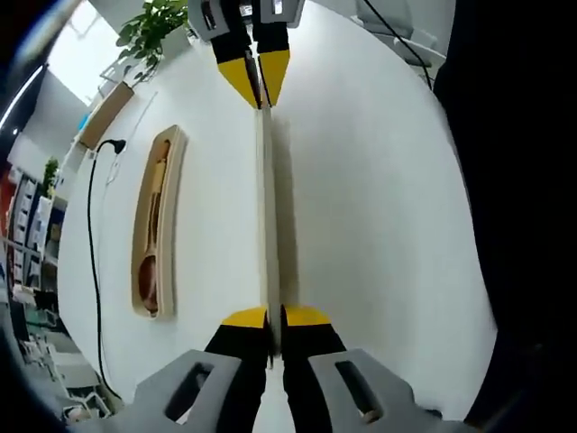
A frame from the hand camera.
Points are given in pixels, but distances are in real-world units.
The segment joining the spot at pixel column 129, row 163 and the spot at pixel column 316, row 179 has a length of 13.4 inches.
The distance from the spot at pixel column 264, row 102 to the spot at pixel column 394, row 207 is 5.3 inches.
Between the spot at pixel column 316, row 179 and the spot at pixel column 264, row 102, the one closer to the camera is the spot at pixel column 264, row 102.
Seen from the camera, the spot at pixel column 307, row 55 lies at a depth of 9.1 inches.
